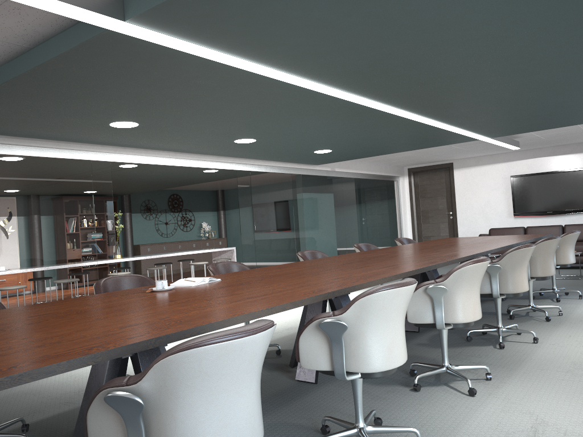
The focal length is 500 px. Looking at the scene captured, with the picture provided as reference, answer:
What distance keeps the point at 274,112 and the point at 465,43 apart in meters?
1.90

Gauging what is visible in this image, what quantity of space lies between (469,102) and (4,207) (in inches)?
174

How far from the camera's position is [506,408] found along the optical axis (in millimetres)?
2619

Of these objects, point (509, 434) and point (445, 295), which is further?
point (445, 295)

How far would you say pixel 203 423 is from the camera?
4.26ft

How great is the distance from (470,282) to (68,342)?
2161mm

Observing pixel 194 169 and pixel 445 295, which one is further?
pixel 194 169

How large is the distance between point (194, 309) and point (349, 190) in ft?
25.6

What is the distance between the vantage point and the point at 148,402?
130 centimetres

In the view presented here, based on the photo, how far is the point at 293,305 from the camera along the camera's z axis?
2102 millimetres

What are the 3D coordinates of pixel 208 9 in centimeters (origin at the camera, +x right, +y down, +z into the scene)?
(-38, -95, 230)

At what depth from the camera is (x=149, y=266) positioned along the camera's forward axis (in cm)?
1244

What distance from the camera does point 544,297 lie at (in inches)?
231

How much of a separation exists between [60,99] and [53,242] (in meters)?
1.97

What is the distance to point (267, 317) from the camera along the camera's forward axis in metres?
5.74

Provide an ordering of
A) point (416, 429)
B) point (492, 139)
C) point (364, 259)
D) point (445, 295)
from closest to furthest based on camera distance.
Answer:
point (416, 429), point (445, 295), point (364, 259), point (492, 139)

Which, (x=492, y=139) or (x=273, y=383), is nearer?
(x=273, y=383)

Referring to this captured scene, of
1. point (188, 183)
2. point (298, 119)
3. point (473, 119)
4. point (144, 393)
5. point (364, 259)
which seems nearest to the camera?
point (144, 393)

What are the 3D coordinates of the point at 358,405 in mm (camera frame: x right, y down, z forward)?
(298, 834, 2252)

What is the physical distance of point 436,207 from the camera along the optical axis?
36.2 ft

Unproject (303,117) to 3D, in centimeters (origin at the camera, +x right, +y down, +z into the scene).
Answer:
(11, -95, 474)

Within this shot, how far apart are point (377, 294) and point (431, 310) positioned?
107 cm

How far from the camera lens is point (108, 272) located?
5.55m
